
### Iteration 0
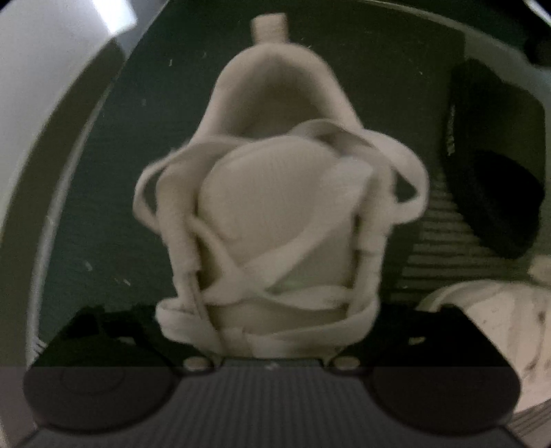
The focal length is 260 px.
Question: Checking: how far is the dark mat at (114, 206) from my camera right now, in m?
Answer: 0.205


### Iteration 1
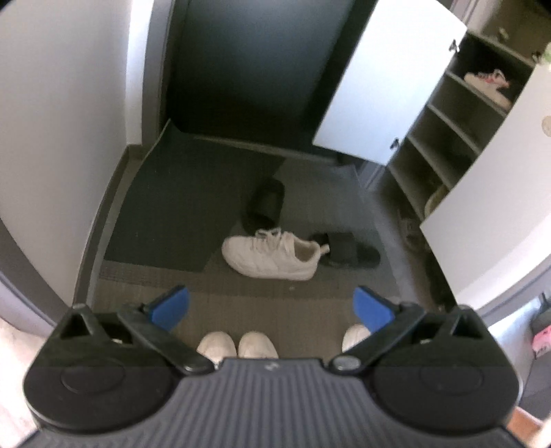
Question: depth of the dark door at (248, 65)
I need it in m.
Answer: 0.853

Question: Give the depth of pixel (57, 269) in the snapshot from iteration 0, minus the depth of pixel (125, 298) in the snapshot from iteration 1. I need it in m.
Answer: -0.377

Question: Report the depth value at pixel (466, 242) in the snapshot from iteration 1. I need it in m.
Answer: 0.641

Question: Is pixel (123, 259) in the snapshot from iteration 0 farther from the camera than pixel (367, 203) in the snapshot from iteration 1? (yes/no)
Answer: no

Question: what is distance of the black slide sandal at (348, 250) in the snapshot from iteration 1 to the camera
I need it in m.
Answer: 0.819

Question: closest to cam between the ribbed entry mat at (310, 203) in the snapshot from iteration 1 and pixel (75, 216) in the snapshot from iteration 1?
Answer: pixel (75, 216) in the snapshot from iteration 1

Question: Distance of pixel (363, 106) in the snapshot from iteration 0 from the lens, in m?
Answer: 0.223

